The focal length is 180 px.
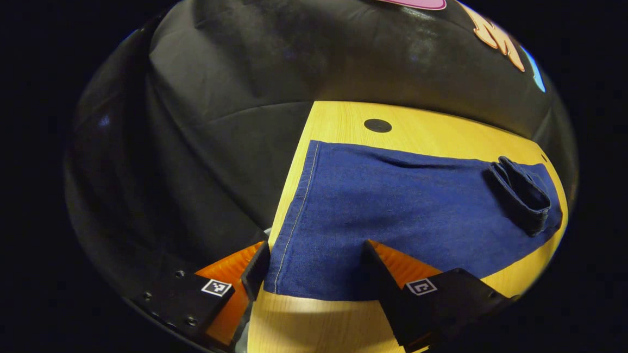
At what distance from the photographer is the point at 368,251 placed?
4.38 inches

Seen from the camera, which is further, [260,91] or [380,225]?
[260,91]

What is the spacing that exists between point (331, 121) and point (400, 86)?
7.19 inches

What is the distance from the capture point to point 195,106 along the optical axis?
0.26 metres

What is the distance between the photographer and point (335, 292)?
0.10 metres

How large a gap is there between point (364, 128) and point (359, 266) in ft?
0.69

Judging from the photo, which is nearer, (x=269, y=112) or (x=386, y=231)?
(x=386, y=231)

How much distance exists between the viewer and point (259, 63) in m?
0.24

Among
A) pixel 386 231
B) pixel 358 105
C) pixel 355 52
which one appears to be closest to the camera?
pixel 386 231

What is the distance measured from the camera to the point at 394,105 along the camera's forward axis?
0.32 metres

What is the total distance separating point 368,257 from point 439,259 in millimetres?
67

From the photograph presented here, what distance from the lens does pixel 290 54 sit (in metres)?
0.23

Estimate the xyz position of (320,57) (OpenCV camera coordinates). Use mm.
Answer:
(10, -236, 237)

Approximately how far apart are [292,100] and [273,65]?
94 mm

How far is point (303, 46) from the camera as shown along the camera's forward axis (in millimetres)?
216

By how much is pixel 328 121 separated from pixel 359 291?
0.25 metres

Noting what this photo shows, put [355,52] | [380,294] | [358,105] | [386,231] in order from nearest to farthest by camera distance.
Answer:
[380,294] < [386,231] < [355,52] < [358,105]

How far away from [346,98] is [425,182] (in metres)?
0.25

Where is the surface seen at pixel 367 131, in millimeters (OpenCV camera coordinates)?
(78, -76, 239)

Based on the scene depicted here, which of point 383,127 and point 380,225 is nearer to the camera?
point 380,225

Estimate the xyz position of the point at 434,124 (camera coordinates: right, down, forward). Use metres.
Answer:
(0.232, -0.114, 0.263)

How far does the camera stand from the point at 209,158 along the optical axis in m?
0.34

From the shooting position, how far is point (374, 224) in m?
0.14
